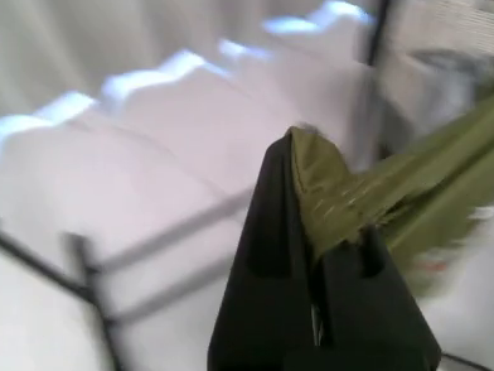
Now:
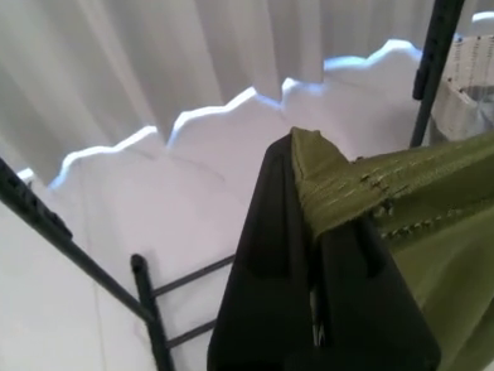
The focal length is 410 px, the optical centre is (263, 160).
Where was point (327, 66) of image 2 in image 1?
[267, 26]
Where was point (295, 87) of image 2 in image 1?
[243, 53]
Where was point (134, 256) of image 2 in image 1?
[74, 236]
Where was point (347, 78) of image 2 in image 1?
[292, 42]
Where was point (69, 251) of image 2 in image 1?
out of view
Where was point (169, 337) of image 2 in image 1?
[115, 316]
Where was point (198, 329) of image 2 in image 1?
[145, 307]
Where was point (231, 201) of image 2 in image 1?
[175, 172]
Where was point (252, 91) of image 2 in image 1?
[194, 55]
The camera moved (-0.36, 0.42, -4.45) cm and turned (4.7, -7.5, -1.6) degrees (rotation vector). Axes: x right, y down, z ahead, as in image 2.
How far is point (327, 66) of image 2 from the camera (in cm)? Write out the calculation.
Match in image 1: (267, 26)
Lens distortion: small
Without the rotation = (267, 26) rotated by (-4.7, 7.5, 1.6) degrees = (324, 62)
Parallax in y = 62 - 66 = -4 px, too small to triangulate
Depth ~ 153.8 cm
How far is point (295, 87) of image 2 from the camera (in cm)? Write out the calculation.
Match in image 1: (243, 53)
Lens distortion: small
Without the rotation = (243, 53) rotated by (-4.7, 7.5, 1.6) degrees = (299, 88)
Parallax in x = 299 - 295 = 4 px, too small to triangulate
Depth ~ 150.6 cm
